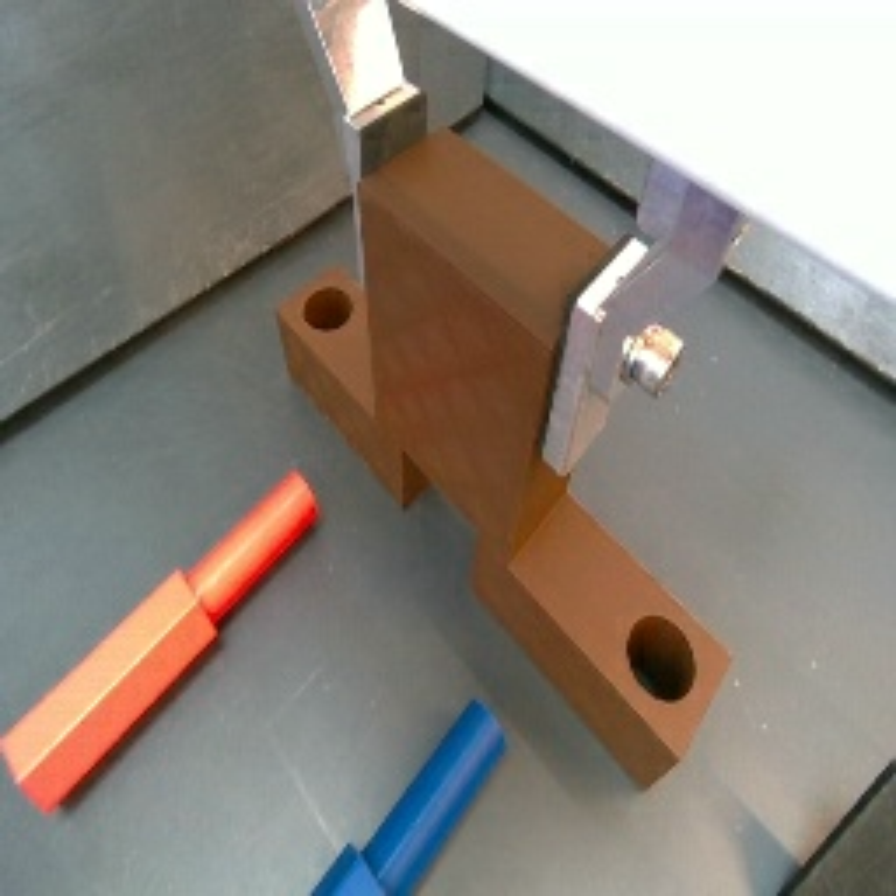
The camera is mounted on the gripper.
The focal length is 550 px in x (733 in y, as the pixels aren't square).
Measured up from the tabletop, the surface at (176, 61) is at 6.0 cm.
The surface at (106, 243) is 3.0 cm above the tabletop.
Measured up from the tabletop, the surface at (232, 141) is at 3.6 cm.
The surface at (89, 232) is 3.4 cm above the tabletop.
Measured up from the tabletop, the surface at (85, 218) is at 3.7 cm.
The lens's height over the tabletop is 17.7 cm.
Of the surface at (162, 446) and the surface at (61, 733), the surface at (61, 733) is higher.
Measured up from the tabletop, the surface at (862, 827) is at 2.7 cm.
